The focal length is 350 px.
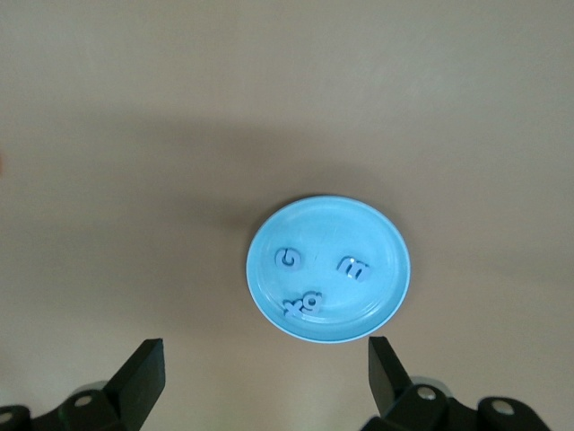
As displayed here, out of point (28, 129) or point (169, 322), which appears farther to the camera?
point (169, 322)

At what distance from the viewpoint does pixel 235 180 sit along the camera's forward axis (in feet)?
1.377

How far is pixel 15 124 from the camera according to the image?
421 mm

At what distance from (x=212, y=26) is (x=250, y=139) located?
12.5 cm

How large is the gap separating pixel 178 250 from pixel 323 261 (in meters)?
0.190

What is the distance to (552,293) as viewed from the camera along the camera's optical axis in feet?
1.411

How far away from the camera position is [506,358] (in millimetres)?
466

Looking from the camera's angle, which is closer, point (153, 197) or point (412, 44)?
point (412, 44)

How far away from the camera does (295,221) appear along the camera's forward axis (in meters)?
0.421

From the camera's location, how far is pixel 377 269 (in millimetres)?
434

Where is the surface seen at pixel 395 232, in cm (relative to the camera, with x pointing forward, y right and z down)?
(39.7, 12.1, 1.7)

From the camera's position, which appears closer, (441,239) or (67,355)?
(441,239)

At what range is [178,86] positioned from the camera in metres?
0.391

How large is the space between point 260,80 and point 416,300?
0.333 metres

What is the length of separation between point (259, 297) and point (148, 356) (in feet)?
1.046

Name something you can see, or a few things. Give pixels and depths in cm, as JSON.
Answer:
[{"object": "blue plate", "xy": [377, 242], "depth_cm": 42.2}]

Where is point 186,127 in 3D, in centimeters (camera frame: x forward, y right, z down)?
(40.5, -12.0, -10.5)

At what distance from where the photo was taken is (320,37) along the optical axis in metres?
0.363
